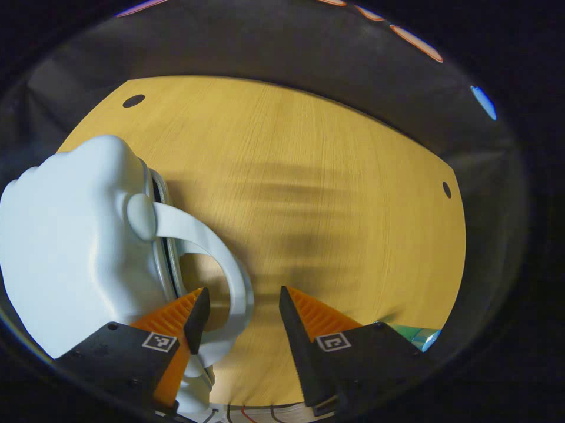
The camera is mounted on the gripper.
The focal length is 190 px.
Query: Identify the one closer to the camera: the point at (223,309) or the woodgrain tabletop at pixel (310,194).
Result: The point at (223,309).
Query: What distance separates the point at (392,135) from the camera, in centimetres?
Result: 31.8 centimetres.
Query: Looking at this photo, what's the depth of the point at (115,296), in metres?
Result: 0.065 metres.
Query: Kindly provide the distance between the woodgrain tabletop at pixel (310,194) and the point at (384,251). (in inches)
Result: 5.4 inches.
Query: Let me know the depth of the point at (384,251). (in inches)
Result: 9.1 inches.
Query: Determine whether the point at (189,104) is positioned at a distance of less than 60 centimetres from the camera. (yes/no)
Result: Yes.
